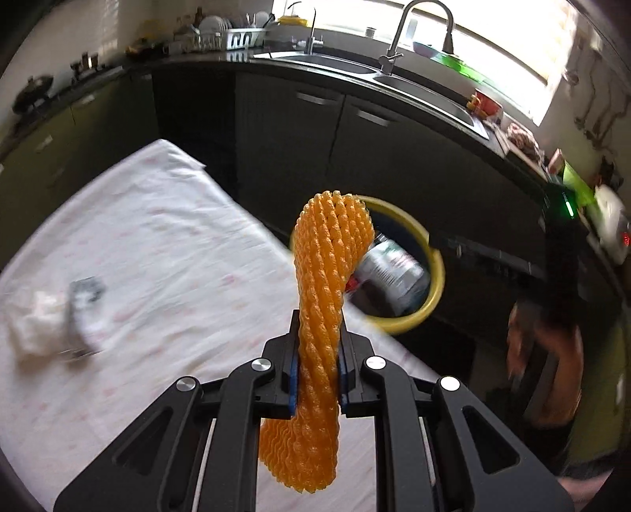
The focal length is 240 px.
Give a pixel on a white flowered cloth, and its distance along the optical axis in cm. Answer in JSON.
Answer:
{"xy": [166, 252], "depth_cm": 23.6}

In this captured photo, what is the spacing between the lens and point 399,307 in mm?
324

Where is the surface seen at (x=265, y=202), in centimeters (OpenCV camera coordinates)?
(-20.7, -24.9, 102.4)

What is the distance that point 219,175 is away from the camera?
1044mm

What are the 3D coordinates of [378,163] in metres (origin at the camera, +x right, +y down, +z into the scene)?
(0.187, -0.279, 0.644)

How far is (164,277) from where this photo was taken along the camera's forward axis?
21.9 centimetres

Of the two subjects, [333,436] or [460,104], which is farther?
[460,104]

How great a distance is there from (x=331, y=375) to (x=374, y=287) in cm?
27.1

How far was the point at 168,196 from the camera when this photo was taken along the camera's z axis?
283 mm

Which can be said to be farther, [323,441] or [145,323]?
[145,323]

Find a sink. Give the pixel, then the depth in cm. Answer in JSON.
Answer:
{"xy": [420, 94], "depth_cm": 67.1}

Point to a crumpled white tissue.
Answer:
(36, 323)

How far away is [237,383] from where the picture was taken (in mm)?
65

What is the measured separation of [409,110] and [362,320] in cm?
53.7

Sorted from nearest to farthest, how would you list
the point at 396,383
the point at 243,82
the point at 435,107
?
1. the point at 396,383
2. the point at 435,107
3. the point at 243,82

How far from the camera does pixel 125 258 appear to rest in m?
0.22

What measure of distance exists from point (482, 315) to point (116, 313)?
1166 millimetres

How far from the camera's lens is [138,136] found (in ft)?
3.46

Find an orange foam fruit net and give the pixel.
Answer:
[327, 268]

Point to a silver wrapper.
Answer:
[85, 292]

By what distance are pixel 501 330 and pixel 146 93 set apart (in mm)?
2143

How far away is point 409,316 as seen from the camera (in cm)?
29.1
